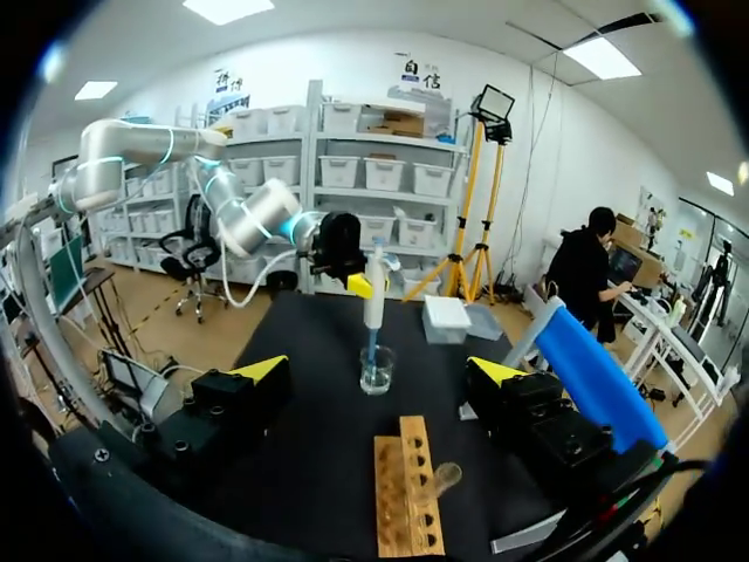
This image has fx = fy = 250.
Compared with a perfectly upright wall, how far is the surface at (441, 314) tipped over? About 88°.
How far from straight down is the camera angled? About 62°.
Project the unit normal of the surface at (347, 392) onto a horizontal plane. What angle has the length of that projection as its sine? About 0°.
